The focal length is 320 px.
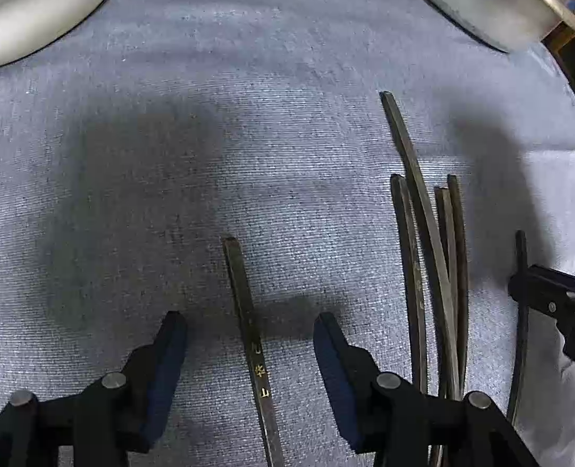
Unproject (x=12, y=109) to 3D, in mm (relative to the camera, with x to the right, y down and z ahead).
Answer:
(-146, -70, 117)

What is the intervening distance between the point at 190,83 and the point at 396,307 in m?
0.15

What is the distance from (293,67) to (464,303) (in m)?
0.15

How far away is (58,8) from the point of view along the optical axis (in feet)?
0.38

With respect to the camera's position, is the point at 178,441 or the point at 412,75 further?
the point at 412,75

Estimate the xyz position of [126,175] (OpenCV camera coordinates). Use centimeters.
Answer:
(-7.0, -2.6, 12.6)

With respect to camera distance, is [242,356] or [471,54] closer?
[242,356]

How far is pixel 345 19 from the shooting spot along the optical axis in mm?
181

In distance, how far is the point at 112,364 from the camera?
108 millimetres

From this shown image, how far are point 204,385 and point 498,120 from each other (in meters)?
0.26

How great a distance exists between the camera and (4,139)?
0.11 m

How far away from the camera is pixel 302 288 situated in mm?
134

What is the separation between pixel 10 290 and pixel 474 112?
0.29m

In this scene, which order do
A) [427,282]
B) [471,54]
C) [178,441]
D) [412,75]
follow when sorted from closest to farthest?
1. [178,441]
2. [427,282]
3. [412,75]
4. [471,54]

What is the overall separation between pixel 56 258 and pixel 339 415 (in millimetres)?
124

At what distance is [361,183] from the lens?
15.2 cm

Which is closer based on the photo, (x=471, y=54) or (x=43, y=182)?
(x=43, y=182)

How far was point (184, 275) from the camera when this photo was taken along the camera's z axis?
0.406 ft

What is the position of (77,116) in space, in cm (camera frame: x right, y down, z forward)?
(-10.1, -5.9, 12.6)

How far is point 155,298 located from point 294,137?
96 mm

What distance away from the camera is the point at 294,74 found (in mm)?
158

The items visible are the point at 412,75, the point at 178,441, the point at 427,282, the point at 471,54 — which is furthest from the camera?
the point at 471,54

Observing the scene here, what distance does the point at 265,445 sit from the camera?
0.12m
